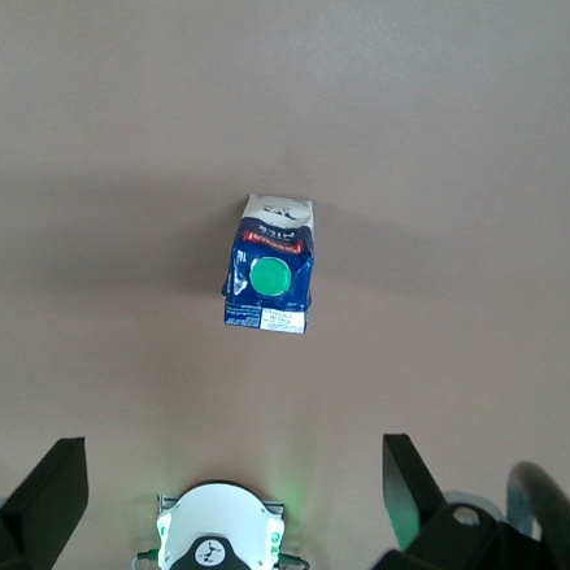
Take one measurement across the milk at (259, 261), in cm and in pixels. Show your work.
Actual size ≈ 7.1 cm
Endpoints: (230, 258), (312, 268)
Size in pixels = √((312 - 230)² + (268 - 258)²) = 83 px
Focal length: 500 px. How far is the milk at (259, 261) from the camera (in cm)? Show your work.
Depth = focal length × actual size / size in pixels = 500 × 7.1 / 83 = 42.8 cm
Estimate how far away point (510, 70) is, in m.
0.553
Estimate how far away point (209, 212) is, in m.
0.611
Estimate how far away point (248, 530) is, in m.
0.685
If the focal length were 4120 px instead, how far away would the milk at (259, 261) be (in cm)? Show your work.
Depth = focal length × actual size / size in pixels = 4120 × 7.1 / 83 = 352.4 cm
